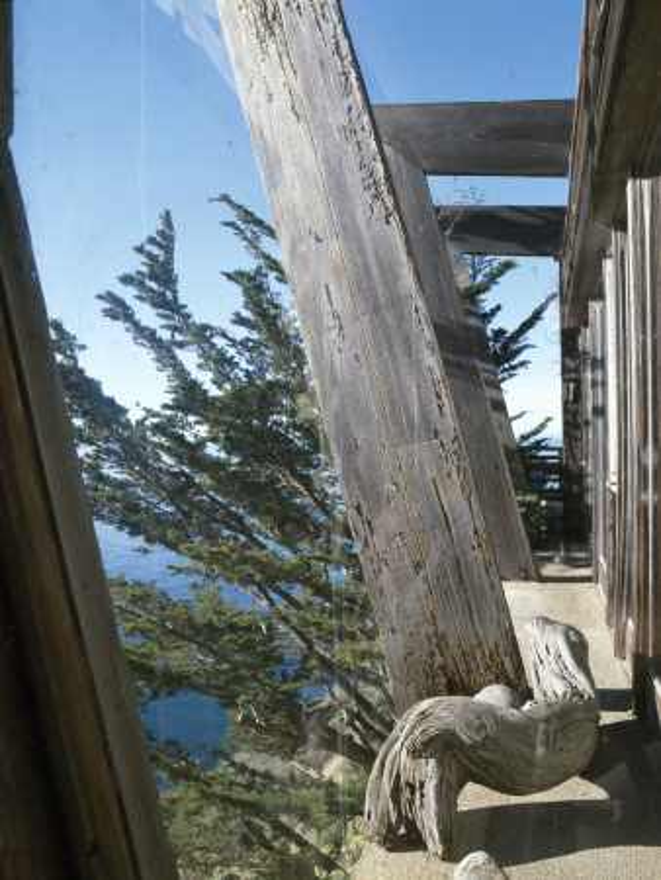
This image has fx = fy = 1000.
Operator: Guess how far the driftwood sculpture is from the lens.
Robot: About 1.91 m.
